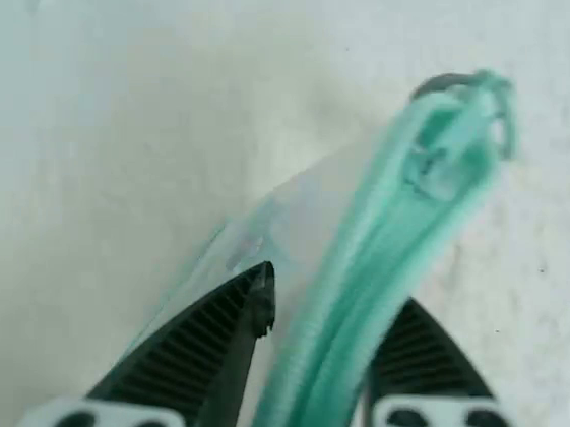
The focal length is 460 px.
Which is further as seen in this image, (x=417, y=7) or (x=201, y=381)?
(x=417, y=7)

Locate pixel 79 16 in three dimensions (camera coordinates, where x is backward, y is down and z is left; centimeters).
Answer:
(-28.9, -12.3, 12.8)

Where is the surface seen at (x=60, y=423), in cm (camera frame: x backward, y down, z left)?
(-7.2, 3.2, 3.5)

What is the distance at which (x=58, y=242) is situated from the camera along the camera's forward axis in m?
0.30

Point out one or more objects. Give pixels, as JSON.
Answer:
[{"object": "clear pouch wall", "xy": [291, 207]}]

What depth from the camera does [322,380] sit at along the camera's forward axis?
97 millimetres

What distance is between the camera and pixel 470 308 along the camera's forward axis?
0.826 feet

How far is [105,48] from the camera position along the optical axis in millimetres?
286

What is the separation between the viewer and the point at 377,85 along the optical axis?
0.840ft

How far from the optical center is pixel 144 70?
0.923 ft

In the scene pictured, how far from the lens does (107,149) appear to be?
0.29 m

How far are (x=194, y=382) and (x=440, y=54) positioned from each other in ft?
0.74

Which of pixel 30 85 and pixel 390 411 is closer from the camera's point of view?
pixel 390 411

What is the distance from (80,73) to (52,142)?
4.7cm

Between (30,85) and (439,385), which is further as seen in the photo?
(30,85)

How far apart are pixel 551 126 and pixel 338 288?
0.663 ft

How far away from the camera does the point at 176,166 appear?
0.917ft

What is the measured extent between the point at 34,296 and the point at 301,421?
263 millimetres
